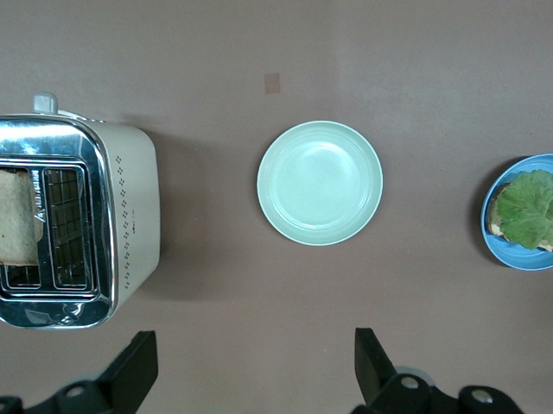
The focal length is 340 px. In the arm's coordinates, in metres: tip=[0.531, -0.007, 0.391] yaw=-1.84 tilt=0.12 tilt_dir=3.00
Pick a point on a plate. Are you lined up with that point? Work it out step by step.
Plate: pixel (320, 176)
Where the gripper would land: (268, 200)
Error right in the picture ≈ 0.084 m
Error up in the picture ≈ 0.036 m
Picture right, in the arm's axes = (cos(yaw), sin(yaw)) = (cos(-1.84), sin(-1.84)) = (-0.266, -0.964)
Picture up, in the arm's axes = (-sin(yaw), cos(yaw)) = (0.964, -0.266)
Move = error right × picture right + error up × picture up = 0.084 × (-0.266, -0.964) + 0.036 × (0.964, -0.266) = (0.012, -0.091) m
New position = tip + move = (0.531, -0.007) + (0.012, -0.091) = (0.543, -0.098) m
Distance to move = √(0.012² + (-0.091)²) = 0.092 m
Lined up (within 0.02 m)? 0.092 ≥ 0.02, so no
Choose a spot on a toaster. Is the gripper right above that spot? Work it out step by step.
Toaster: pixel (79, 185)
Where the gripper would land: (268, 200)
Error right in the picture ≈ -0.204 m
Error up in the picture ≈ 0.050 m
Picture right, in the arm's axes = (cos(yaw), sin(yaw)) = (cos(-1.84), sin(-1.84)) = (-0.266, -0.964)
Picture up, in the arm's axes = (-sin(yaw), cos(yaw)) = (0.964, -0.266)
Move = error right × picture right + error up × picture up = -0.204 × (-0.266, -0.964) + 0.050 × (0.964, -0.266) = (0.102, 0.183) m
New position = tip + move = (0.531, -0.007) + (0.102, 0.183) = (0.633, 0.176) m
Distance to move = √(0.102² + 0.183²) = 0.210 m
Lined up (within 0.02 m)? 0.210 ≥ 0.02, so no
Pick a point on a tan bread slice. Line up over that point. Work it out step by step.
Tan bread slice: pixel (18, 226)
Where the gripper would land: (268, 200)
Error right in the picture ≈ -0.274 m
Error up in the picture ≈ 0.007 m, ignoring height (the point only appears below the landing spot because of the viewpoint)
Picture right, in the arm's axes = (cos(yaw), sin(yaw)) = (cos(-1.84), sin(-1.84)) = (-0.266, -0.964)
Picture up, in the arm's axes = (-sin(yaw), cos(yaw)) = (0.964, -0.266)
Move = error right × picture right + error up × picture up = -0.274 × (-0.266, -0.964) + 0.007 × (0.964, -0.266) = (0.080, 0.262) m
New position = tip + move = (0.531, -0.007) + (0.080, 0.262) = (0.611, 0.255) m
Distance to move = √(0.080² + 0.262²) = 0.274 m
Lined up before moving (within 0.02 m)? 0.274 ≥ 0.02, so no
